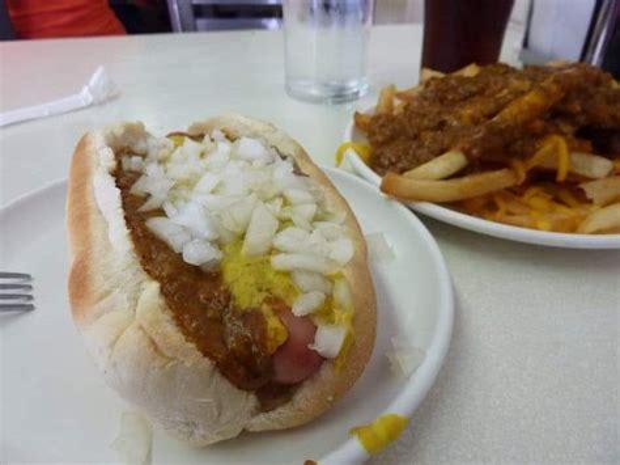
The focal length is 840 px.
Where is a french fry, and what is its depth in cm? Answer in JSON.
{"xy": [447, 186], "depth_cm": 41.3}
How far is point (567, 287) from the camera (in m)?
0.391
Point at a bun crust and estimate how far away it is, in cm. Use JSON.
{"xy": [148, 320], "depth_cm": 30.1}
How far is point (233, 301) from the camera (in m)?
0.309
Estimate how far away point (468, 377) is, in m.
0.339
